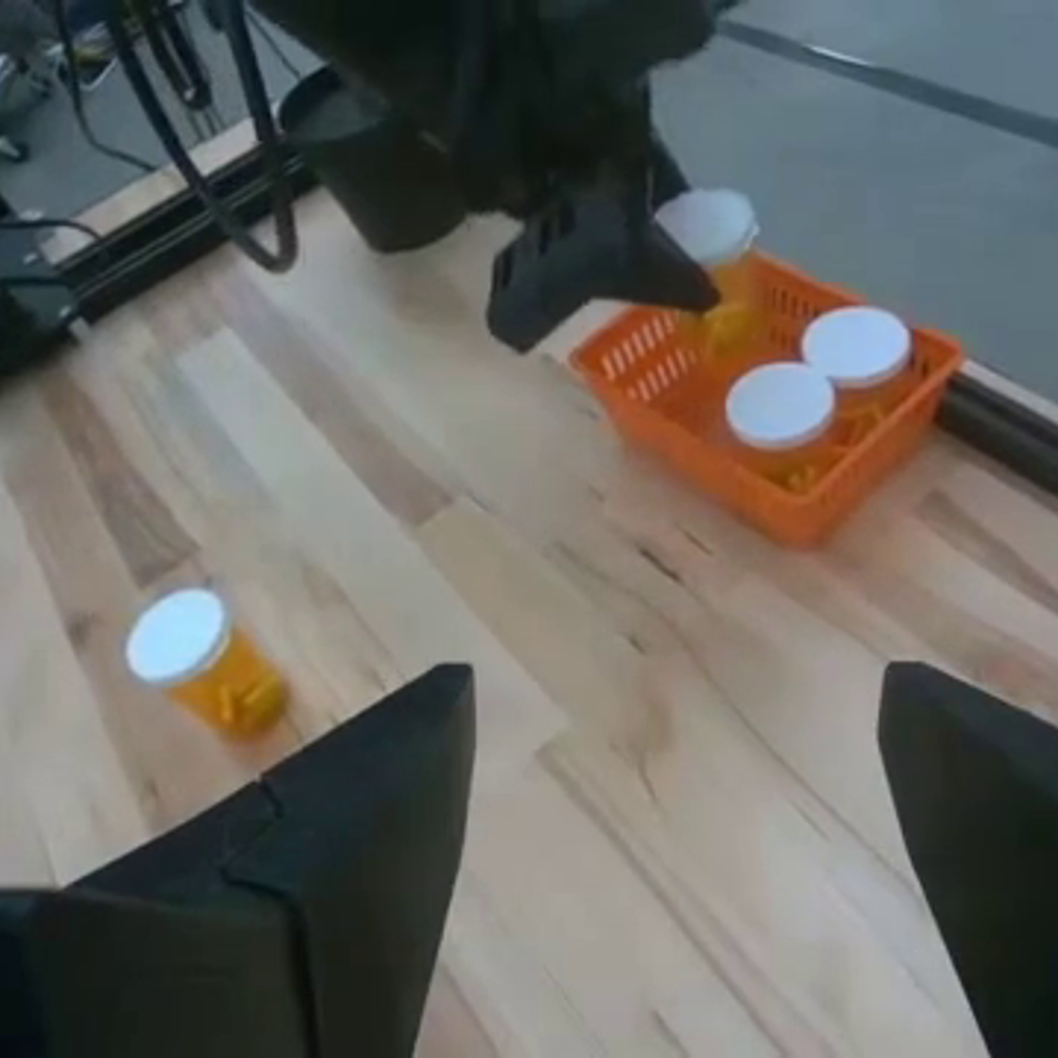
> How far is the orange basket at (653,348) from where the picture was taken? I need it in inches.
~19.3in.
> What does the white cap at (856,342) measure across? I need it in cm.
~4.4cm.
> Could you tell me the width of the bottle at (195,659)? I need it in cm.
~4.0cm.
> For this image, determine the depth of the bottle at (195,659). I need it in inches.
~15.5in.
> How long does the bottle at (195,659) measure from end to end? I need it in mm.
~77mm.
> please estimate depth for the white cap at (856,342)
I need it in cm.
~41.2cm.
